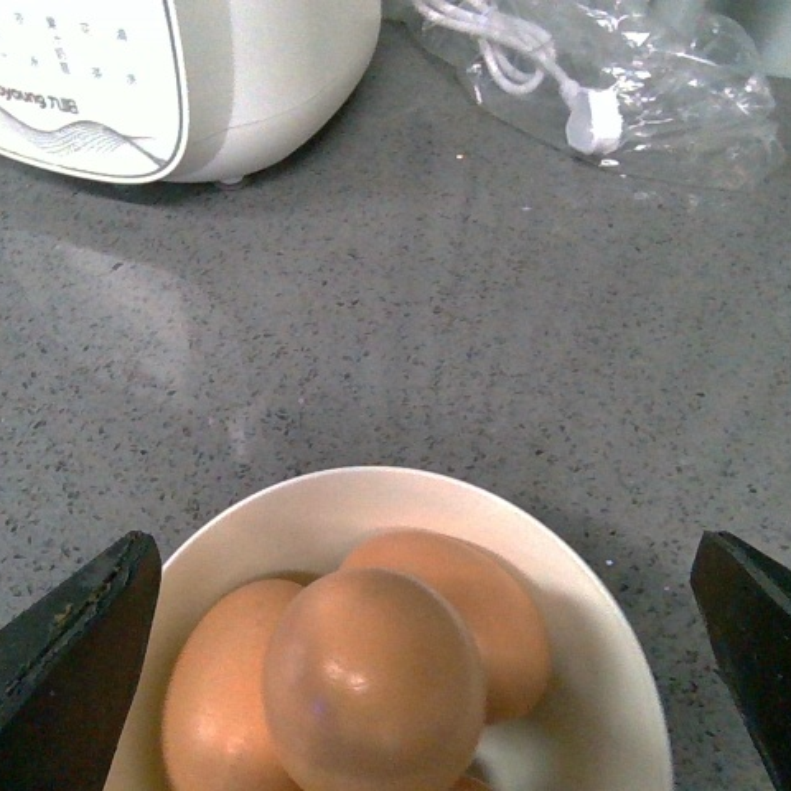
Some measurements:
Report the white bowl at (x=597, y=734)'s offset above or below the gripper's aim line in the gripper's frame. Go 3 inches down.
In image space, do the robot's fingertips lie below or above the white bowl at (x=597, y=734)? In the image, the robot's fingertips are above the white bowl at (x=597, y=734).
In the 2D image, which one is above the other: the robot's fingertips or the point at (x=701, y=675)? The robot's fingertips appear above the point at (x=701, y=675) in the 2D image.
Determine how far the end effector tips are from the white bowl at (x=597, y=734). About 3 inches from the white bowl.
